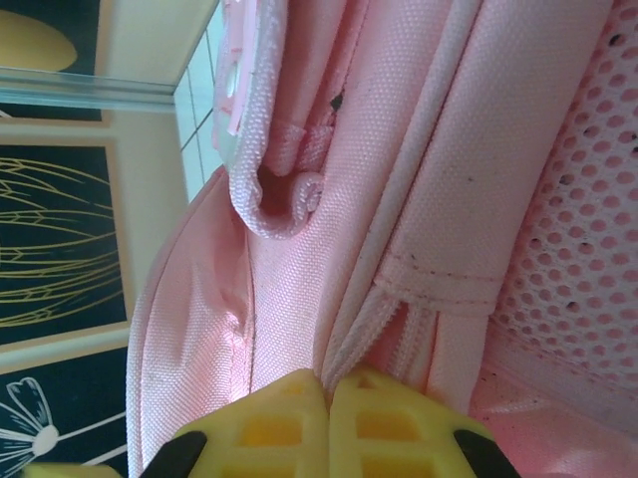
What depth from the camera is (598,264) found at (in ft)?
0.258

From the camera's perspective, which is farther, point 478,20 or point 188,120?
point 188,120

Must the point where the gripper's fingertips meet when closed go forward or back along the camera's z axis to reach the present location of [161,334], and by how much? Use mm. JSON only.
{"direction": "forward", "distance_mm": 30}

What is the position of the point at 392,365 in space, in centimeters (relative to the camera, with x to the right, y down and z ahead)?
(1.5, 2.6, 8.2)

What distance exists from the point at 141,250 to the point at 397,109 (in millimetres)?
698

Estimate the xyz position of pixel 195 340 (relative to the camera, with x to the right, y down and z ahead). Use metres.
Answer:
(-0.039, 0.031, 0.125)

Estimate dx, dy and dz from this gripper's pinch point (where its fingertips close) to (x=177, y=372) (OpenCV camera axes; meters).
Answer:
(-0.046, 0.006, 0.029)

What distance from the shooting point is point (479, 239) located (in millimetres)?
80

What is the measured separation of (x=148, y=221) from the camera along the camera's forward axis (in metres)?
0.703

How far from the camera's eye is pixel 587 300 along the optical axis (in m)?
0.081

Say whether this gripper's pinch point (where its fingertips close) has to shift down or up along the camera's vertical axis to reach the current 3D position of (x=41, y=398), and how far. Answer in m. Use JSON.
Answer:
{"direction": "down", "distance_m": 0.206}

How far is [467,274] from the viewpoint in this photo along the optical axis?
0.267 feet

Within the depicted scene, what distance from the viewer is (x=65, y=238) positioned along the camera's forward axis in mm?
639

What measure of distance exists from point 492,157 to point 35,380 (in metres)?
0.741

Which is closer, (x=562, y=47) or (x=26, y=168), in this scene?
(x=562, y=47)

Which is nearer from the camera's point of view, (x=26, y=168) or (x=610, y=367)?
(x=610, y=367)

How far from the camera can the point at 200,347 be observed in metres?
0.125

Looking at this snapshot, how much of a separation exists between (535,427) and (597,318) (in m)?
0.033

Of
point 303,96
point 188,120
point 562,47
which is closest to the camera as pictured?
point 562,47

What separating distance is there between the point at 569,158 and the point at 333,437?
0.229 feet

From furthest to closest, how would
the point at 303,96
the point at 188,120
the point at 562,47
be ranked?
the point at 188,120
the point at 303,96
the point at 562,47

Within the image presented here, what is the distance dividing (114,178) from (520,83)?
73.5cm

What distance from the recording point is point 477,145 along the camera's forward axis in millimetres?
73

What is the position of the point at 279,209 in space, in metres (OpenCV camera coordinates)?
(-0.010, -0.009, 0.103)

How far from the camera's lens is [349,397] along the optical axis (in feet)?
0.241

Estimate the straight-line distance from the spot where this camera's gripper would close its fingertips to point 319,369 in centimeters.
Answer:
1.2

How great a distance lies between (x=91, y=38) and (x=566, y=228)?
2.160 feet
